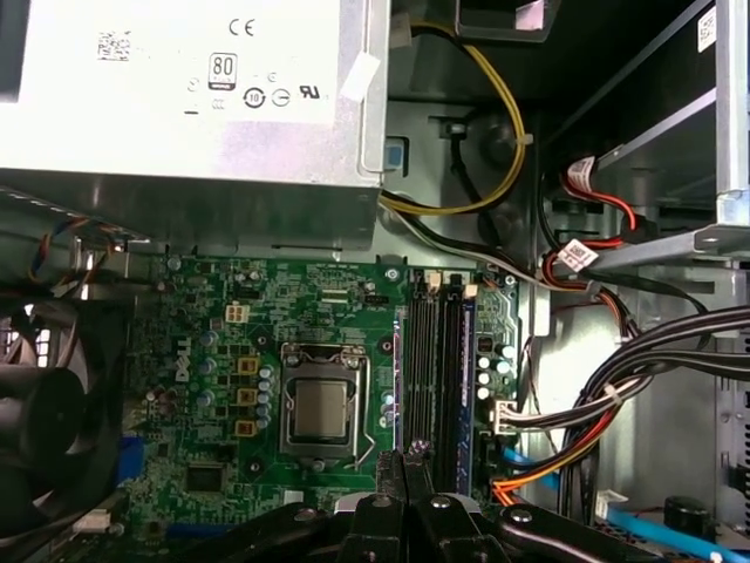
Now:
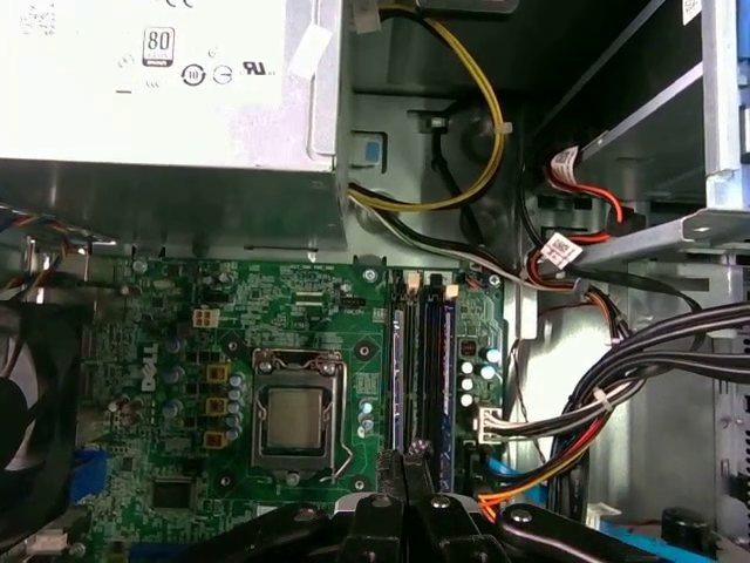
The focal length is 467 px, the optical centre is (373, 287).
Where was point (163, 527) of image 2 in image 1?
[196, 509]
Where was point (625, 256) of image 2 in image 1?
[638, 262]
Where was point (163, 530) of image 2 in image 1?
[196, 512]
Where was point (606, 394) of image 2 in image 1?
[616, 389]
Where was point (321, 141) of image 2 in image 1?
[370, 159]
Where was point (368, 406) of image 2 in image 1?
[390, 398]
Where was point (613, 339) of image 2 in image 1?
[623, 338]
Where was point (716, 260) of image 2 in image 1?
[721, 265]
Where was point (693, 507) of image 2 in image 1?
[694, 495]
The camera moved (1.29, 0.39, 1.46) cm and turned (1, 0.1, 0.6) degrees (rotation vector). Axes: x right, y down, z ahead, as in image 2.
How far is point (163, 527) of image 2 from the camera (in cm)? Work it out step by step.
Same point in image 1: (196, 509)
Lens distortion: small
With the camera's turn undone = (196, 509) rotated by (-1, -0.1, -0.6) degrees = (196, 521)
Parallax in x = 196 - 163 = 33 px
Pixels from centre = 196 - 373 = -177 px
Depth = (focal length * move right - pixels from centre * move ahead) / parallax = (467 * 1.29 - (-177) * 1.46) / 33 = (602.43 - (-258.42)) / 33 = 860.85 / 33 = 26.1 cm
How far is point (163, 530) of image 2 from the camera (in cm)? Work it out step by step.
Same point in image 1: (196, 512)
Lens distortion: small
With the camera's turn undone = (196, 512) rotated by (-1, -0.1, -0.6) degrees = (196, 524)
Parallax in x = 196 - 163 = 33 px
Pixels from centre = 196 - 373 = -177 px
Depth = (focal length * move right - pixels from centre * move ahead) / parallax = (467 * 1.29 - (-177) * 1.46) / 33 = (602.43 - (-258.42)) / 33 = 860.85 / 33 = 26.1 cm
